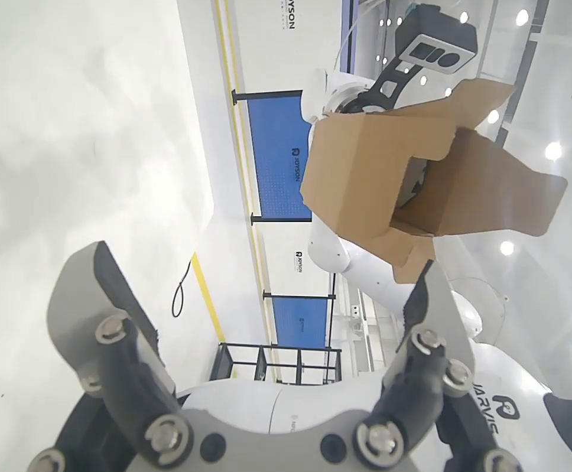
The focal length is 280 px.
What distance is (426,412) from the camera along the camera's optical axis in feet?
0.20

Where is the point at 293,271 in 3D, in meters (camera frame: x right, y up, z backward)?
(0.116, -0.527, -4.190)

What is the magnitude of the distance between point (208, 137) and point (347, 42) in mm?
1603

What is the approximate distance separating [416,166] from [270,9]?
299.5 centimetres

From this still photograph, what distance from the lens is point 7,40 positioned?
0.21 metres

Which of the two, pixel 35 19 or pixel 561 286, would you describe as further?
pixel 561 286

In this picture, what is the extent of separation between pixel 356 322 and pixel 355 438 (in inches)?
231.90

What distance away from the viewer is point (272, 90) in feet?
9.51

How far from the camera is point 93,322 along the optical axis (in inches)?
2.90

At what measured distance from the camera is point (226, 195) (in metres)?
2.74

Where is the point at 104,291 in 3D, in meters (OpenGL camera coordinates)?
(-0.053, -0.016, -0.079)

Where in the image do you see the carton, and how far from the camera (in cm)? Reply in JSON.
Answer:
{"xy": [364, 167], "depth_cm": 18.6}

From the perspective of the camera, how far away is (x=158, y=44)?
45.6 centimetres

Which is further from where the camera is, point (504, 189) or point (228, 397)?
point (228, 397)

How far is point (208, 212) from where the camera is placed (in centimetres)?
72.7

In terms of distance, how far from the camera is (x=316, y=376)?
11.450 ft

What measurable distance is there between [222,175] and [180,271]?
2.21m

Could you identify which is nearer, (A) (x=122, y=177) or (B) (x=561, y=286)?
(A) (x=122, y=177)
